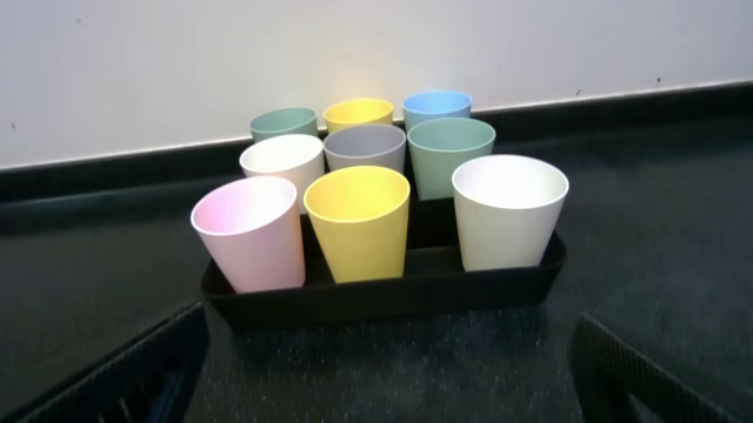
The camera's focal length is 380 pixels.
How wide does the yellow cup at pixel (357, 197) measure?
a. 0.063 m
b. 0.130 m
a. 0.063 m
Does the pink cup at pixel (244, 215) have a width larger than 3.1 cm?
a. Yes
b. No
a. Yes
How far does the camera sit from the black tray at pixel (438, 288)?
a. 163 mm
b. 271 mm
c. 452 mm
b. 271 mm
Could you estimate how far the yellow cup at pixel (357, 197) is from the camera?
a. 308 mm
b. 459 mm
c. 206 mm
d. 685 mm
a. 308 mm
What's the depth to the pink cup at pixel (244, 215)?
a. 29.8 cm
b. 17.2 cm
a. 29.8 cm
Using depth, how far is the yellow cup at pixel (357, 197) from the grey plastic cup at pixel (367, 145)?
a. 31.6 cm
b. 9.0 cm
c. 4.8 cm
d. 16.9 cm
b. 9.0 cm
